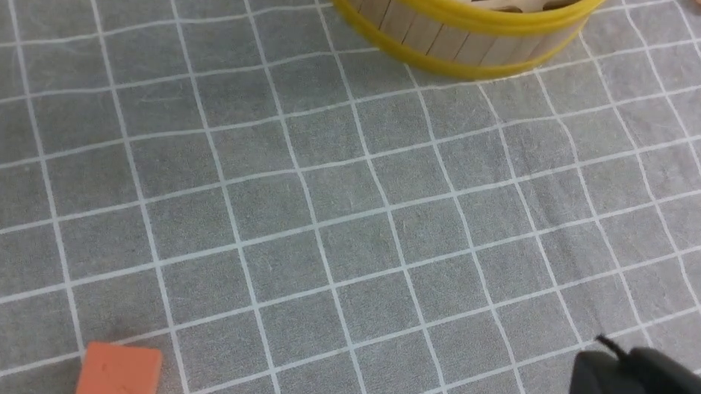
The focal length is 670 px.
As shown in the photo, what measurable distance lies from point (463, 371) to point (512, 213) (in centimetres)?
11.7

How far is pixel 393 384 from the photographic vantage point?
0.394 meters

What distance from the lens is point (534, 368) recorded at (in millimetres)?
421

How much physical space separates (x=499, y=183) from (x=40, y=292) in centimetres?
29.5

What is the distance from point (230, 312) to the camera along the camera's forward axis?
39.0 centimetres

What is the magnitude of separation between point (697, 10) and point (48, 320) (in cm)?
55.1

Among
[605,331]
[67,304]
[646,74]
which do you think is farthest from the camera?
[646,74]

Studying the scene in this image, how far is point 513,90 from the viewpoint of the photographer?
0.498 m

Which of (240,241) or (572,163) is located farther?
(572,163)

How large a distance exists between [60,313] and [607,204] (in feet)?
1.199

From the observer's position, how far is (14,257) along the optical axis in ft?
1.229

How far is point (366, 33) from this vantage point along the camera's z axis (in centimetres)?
47.7

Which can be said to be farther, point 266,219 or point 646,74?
point 646,74

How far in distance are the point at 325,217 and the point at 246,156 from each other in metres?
0.063

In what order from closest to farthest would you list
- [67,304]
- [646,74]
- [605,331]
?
1. [67,304]
2. [605,331]
3. [646,74]

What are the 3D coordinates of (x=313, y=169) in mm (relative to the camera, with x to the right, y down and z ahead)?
(-24, -18, 436)

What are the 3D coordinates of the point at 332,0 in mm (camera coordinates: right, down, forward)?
(-13, -138, 483)

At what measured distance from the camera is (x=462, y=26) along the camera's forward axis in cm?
43.3

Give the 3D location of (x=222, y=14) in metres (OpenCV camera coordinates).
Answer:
(-0.086, -0.123, 0.464)

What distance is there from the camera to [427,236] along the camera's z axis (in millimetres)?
436

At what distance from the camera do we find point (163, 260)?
0.392 m

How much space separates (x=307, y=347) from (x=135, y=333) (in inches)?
3.80
